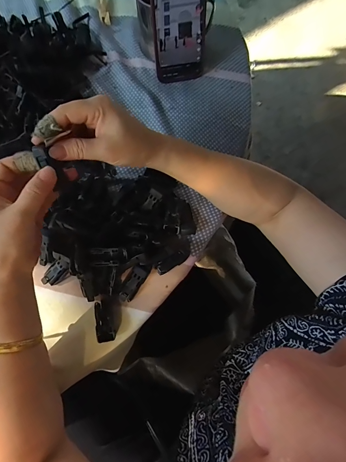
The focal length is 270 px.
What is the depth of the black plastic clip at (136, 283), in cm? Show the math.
Edge pixels: (147, 264), (121, 302)
Actual size ≈ 5.6 cm
Apparent size = √((147 − 121)² + (302 − 264)²) = 46 px
Distance = focal length × actual size / apparent size = 270 × 5.6 / 46 = 32.9 cm
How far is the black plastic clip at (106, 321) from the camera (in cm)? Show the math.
Edge pixels: (102, 299), (107, 342)
Actual size ≈ 5.1 cm
Apparent size = √((107 − 102)² + (342 − 299)²) = 43 px
Distance = focal length × actual size / apparent size = 270 × 5.1 / 43 = 32.0 cm
